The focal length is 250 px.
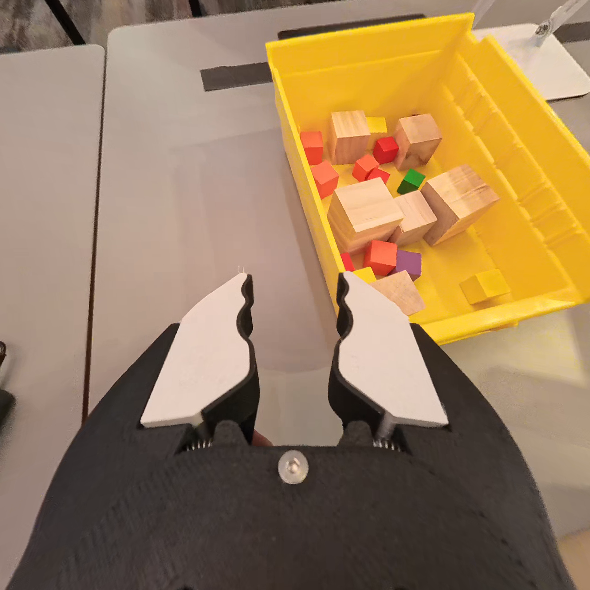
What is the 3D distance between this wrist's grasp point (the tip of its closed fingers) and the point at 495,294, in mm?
210

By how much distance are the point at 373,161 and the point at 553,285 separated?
21.3 cm

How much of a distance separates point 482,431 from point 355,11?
63.5 cm

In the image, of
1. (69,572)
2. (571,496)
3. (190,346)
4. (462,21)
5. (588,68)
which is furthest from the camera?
(588,68)

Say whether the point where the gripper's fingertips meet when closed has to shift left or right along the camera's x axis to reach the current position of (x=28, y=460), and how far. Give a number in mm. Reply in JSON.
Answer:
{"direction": "left", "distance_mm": 239}

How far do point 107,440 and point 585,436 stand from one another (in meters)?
0.354

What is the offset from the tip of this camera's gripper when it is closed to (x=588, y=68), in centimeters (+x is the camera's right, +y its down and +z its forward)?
(44.5, -33.3, 23.3)

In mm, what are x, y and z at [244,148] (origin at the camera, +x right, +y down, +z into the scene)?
(-66, -193, 326)

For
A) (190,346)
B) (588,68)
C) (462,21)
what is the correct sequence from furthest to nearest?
(588,68)
(462,21)
(190,346)

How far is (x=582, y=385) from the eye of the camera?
233 millimetres

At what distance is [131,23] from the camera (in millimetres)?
1539

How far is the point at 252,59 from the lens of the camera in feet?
1.258

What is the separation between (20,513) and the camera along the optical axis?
20.9cm

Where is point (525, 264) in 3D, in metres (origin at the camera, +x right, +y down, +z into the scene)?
(0.223, -0.030, 0.239)

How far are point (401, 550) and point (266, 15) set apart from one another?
64.2cm

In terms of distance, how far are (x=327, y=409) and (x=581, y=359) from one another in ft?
0.830

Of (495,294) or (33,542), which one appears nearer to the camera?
(33,542)

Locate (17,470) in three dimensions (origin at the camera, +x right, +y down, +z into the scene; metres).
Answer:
(-0.246, 0.156, 0.219)

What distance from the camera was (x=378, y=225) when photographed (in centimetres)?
22.6

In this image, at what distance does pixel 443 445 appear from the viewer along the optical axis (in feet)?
0.184

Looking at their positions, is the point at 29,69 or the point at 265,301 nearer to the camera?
the point at 265,301

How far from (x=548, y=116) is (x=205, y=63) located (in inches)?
17.42

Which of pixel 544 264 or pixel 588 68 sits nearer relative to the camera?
pixel 544 264

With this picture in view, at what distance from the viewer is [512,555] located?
0.128 ft

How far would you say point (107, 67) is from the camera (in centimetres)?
37.9

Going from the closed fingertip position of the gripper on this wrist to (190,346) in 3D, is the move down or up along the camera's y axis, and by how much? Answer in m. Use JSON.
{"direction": "down", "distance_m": 0.027}

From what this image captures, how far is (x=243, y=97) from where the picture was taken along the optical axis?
0.357m
